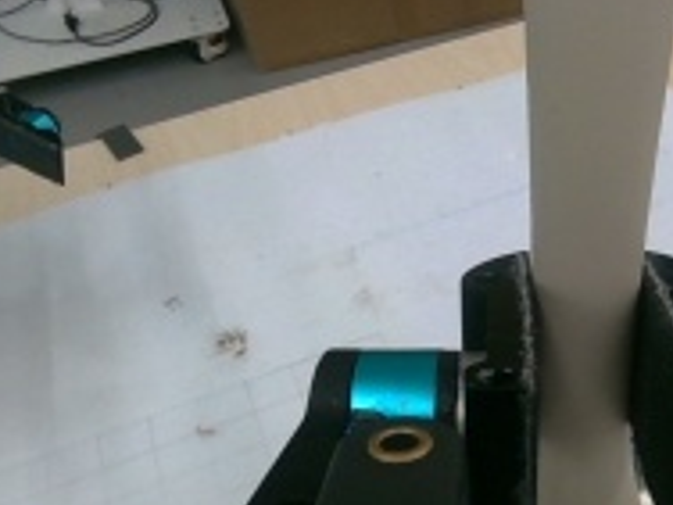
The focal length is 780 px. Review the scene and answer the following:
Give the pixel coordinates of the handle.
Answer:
(599, 94)

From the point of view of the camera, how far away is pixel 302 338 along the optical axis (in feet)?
1.38

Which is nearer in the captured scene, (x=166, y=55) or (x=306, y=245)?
(x=306, y=245)

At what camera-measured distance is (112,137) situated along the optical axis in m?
0.63

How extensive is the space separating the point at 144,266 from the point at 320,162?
0.13 meters

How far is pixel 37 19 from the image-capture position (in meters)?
2.21

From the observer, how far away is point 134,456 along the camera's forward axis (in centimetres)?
38.4

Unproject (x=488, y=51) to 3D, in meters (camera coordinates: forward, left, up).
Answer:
(0.627, -0.124, 0.163)

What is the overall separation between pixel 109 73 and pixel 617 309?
213.5cm

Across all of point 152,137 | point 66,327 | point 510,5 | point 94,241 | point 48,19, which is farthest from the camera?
point 48,19

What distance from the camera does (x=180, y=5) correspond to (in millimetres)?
2126

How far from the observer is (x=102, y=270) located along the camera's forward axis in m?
0.49

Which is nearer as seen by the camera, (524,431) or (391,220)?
(524,431)

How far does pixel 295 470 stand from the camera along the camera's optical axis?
0.247ft

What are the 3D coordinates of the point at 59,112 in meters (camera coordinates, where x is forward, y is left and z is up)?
(1.991, 0.622, 0.320)

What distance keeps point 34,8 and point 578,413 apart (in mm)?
2402

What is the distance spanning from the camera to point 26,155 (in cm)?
39.5

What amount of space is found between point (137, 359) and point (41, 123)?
0.409 feet
